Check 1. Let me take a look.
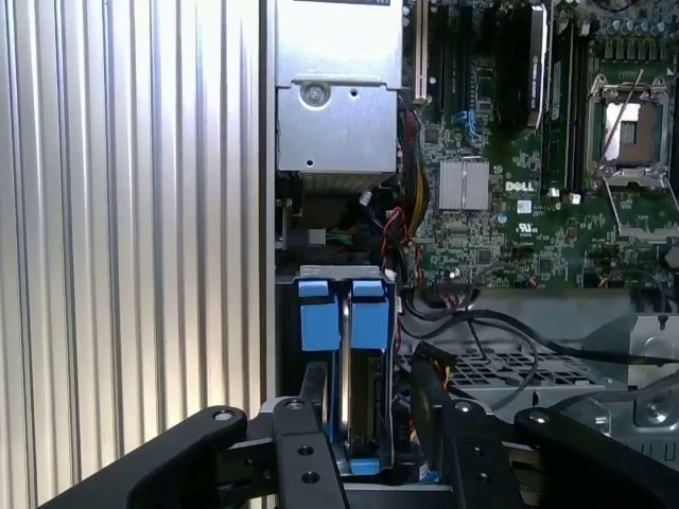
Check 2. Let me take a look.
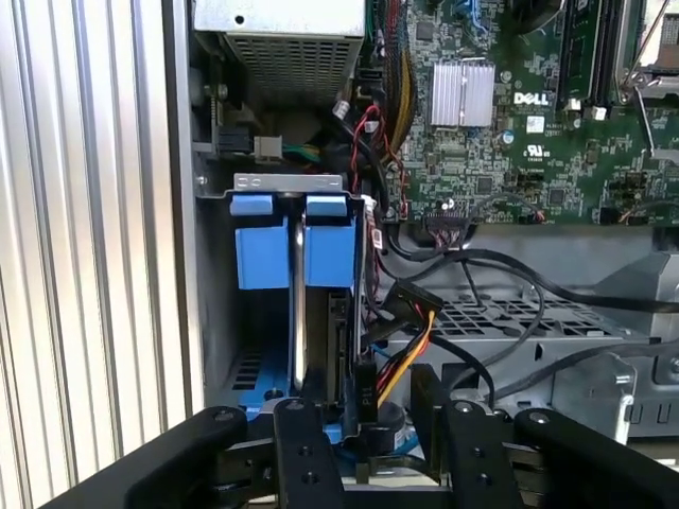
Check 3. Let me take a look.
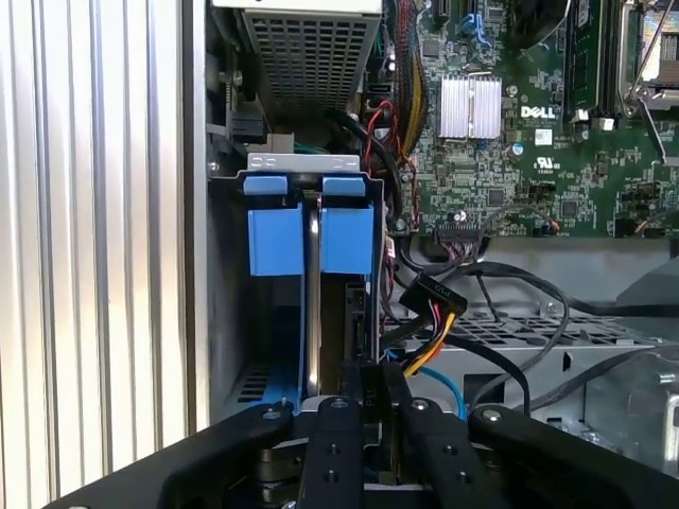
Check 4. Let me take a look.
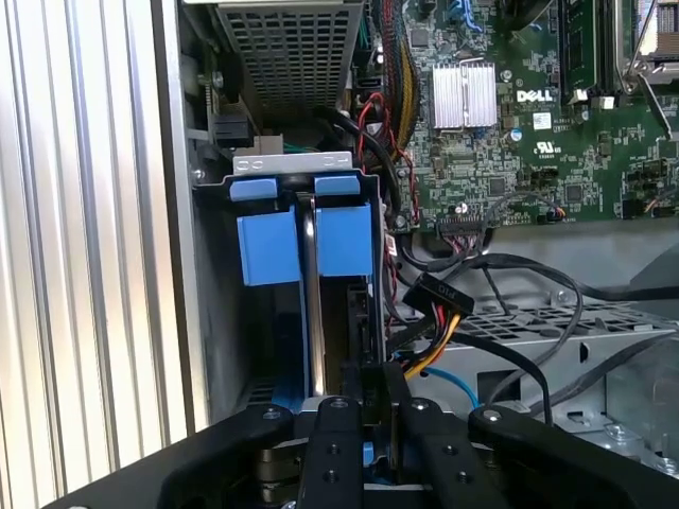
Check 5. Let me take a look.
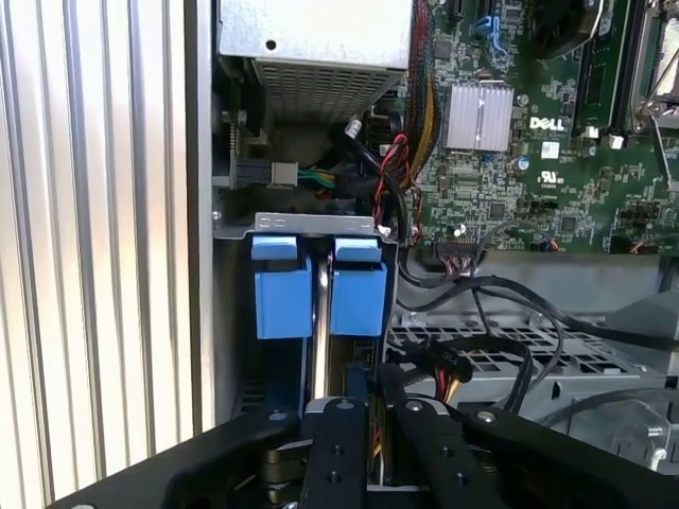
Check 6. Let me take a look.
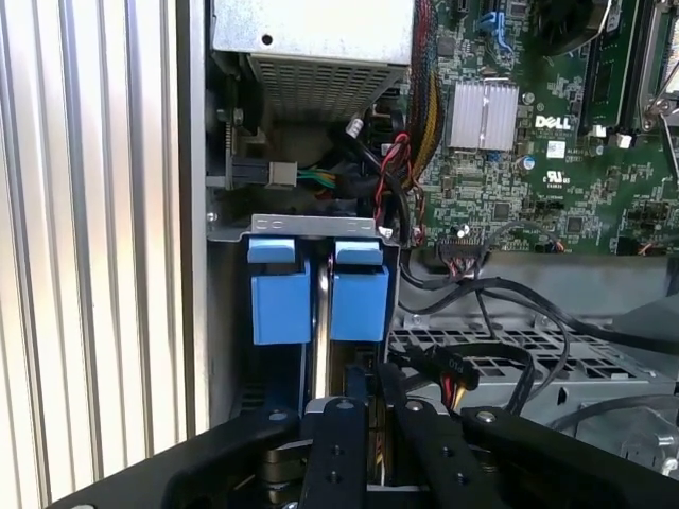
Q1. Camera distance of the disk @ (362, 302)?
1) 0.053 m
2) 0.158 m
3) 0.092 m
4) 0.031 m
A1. 2

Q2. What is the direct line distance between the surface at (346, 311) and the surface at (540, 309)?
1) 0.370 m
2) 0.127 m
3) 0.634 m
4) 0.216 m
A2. 4

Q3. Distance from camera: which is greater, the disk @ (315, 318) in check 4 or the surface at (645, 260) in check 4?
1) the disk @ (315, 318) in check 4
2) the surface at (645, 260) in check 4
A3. 2

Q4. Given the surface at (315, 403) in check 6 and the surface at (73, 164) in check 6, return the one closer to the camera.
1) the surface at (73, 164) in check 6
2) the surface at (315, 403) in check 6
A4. 2

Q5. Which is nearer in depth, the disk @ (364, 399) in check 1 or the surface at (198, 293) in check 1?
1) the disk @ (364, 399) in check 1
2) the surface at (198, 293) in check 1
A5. 1

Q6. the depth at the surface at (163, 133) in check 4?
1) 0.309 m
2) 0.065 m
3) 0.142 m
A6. 3

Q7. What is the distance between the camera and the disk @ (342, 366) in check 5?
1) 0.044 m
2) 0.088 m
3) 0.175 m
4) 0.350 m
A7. 3

